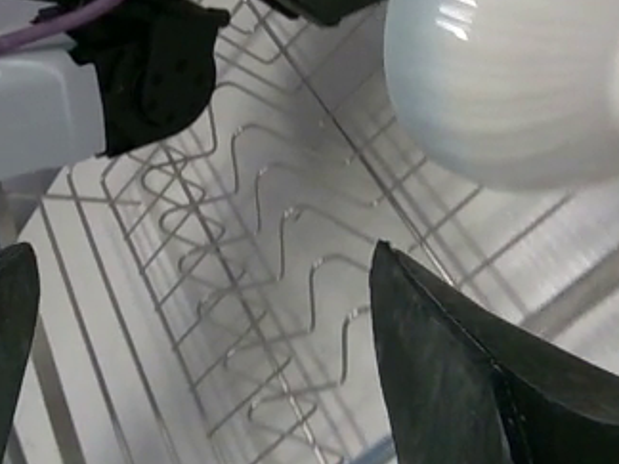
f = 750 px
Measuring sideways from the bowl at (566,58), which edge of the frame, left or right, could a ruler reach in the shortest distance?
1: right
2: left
1: right

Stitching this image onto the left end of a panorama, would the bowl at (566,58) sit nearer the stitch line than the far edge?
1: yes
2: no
1: yes

